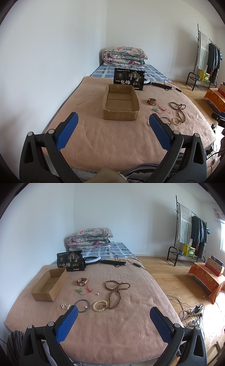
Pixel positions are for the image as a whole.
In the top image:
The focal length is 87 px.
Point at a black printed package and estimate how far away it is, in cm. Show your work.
Location: (129, 80)
Endpoints: (113, 76), (144, 81)
Span in the image = sqrt((144 - 113)^2 + (81 - 76)^2) = 31 px
True span: about 23.8 cm
Depth = focal length * true span / span in the image = 87 * 23.8 / 31 = 66.8 cm
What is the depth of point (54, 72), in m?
0.376
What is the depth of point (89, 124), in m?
0.362
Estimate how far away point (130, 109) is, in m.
0.448
